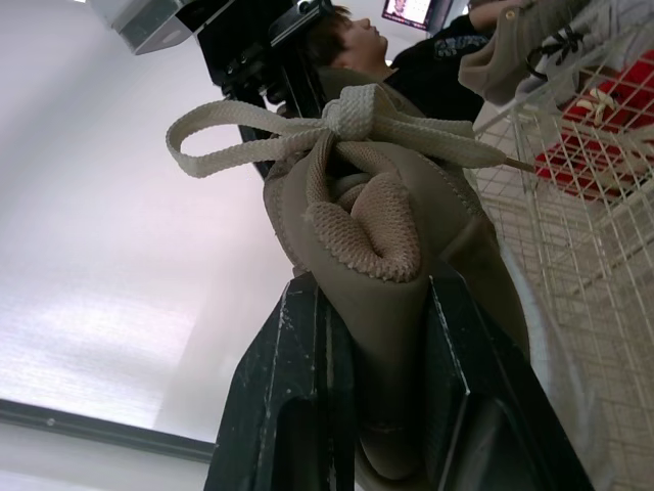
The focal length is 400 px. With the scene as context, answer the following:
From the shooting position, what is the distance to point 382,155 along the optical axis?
101 millimetres

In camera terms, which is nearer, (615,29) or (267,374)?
(267,374)

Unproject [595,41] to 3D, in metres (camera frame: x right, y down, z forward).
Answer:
(0.228, -0.169, 0.350)

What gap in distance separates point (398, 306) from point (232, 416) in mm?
30

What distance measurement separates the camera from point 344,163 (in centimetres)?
10.5

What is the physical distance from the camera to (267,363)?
0.199 ft

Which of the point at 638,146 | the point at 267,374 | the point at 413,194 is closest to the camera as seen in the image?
the point at 267,374

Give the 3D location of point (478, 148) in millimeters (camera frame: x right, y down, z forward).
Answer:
(44, -27, 120)

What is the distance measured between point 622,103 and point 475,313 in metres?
0.33

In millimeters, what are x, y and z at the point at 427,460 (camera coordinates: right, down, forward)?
(17, 37, 68)

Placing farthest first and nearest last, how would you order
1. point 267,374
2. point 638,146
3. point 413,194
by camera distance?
point 638,146, point 413,194, point 267,374

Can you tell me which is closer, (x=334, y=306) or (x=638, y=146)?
(x=334, y=306)

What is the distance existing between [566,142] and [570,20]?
0.12m

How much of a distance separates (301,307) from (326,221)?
16mm

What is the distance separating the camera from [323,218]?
0.07 metres

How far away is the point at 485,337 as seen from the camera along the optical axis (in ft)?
0.20

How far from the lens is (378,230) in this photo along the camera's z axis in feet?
0.24

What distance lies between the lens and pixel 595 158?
325 mm

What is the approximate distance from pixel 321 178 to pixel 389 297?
4.1 centimetres

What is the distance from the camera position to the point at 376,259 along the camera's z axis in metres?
0.07

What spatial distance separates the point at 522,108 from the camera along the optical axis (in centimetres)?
41.8
